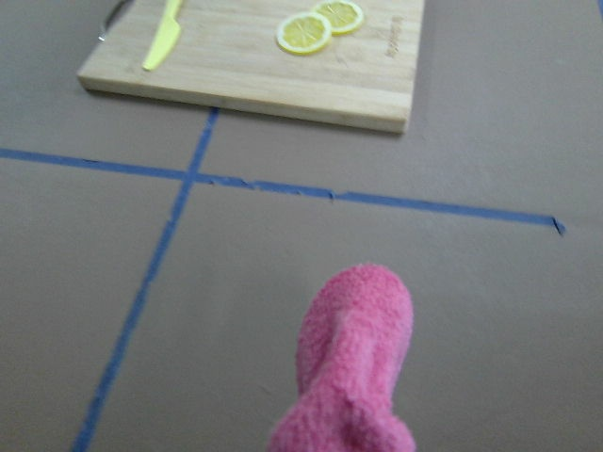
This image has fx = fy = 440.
camera distance difference the point at x=292, y=172 vs the point at x=39, y=435: 10.4 centimetres
camera distance difference the point at x=417, y=153 vs the point at x=335, y=271: 5.7 centimetres
distance between the point at x=113, y=422 and the point at x=572, y=421: 29.3 centimetres
the point at x=572, y=421 distance to camera: 27.4 centimetres
